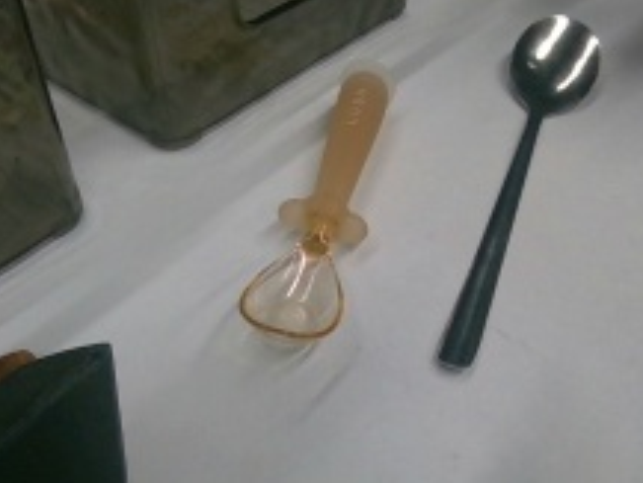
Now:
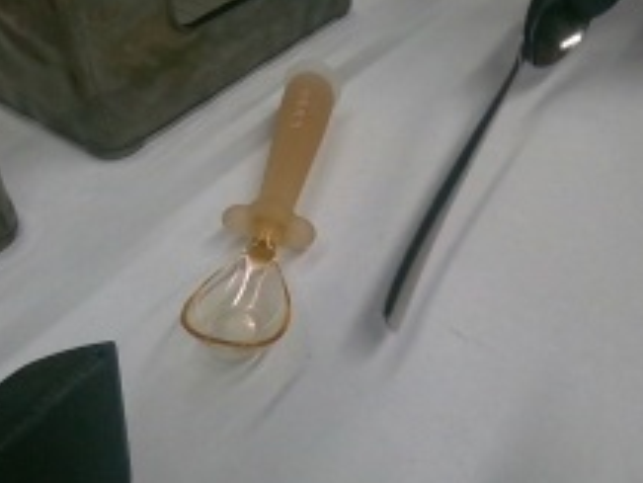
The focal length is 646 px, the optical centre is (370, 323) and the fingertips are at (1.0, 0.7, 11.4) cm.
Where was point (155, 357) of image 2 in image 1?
[211, 342]
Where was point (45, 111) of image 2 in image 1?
[110, 100]
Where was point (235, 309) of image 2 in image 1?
[289, 300]
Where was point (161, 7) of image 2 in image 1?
[227, 4]
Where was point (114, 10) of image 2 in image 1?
[183, 6]
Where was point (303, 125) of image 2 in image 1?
[358, 123]
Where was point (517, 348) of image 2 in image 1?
[561, 351]
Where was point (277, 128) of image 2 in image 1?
[332, 125]
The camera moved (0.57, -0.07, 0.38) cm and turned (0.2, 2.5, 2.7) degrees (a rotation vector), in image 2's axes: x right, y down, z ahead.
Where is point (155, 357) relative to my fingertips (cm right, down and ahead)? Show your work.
Match in image 1: (211, 342)
Lens distortion: small
Corrected for the turn = (211, 342) rotated by (-0.2, -2.5, -2.7) degrees = (182, 353)
Shift in x = 182 − 155 = 27 px
Pixels from centre = 182 − 370 = -188 px
Depth = (focal length × move right − pixels from centre × move ahead) / shift = (646 × 0.57 − (-188) × 0.38) / 27 = (368.22 − (-71.44)) / 27 = 439.66 / 27 = 16.3 cm
Right of the camera = (x − centre x) × depth / focal length = (155 − 370) × 16.3 / 646 = -5.4 cm
Down from the camera = (y − centre y) × depth / focal length = (357 − 323) × 16.3 / 646 = 0.9 cm
From the fingertips = (right, down, depth) − fingertips = (-5.4, 0.9, 16.3) − (1.0, 0.7, 11.4) = (-6.4, 0.2, 4.9) cm
Is that point where the fingertips would close? no
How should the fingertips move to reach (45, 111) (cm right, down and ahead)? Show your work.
Match in image 1: (110, 100)
Lens distortion: small
Corrected for the turn = (110, 100) rotated by (-0.2, -2.5, -2.7) degrees = (67, 112)
Shift in x = 67 − 45 = 22 px
Pixels from centre = 67 − 370 = -303 px
Depth = (focal length × move right − pixels from centre × move ahead) / shift = (646 × 0.57 − (-303) × 0.38) / 22 = (368.22 − (-115.14)) / 22 = 483.36 / 22 = 22.0 cm
Right of the camera ≈ -11.2 cm
Down from the camera ≈ -7.3 cm
From the fingertips = (right, down, depth) − fingertips = (-11.2, -7.3, 22.0) − (1.0, 0.7, 11.4) = (-12.2, -8.0, 10.6) cm
Is that point where the fingertips would close? no
